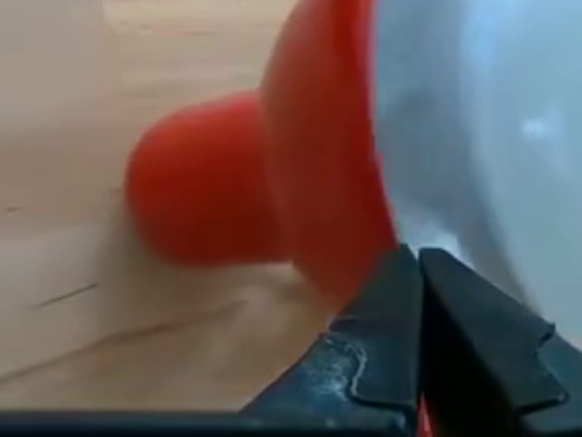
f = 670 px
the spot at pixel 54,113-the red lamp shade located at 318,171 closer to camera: red lamp shade located at 318,171
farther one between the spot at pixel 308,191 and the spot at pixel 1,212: spot at pixel 1,212
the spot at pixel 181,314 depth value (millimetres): 248
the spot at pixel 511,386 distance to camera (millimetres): 63
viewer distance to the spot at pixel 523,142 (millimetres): 114
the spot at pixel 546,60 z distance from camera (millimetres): 117
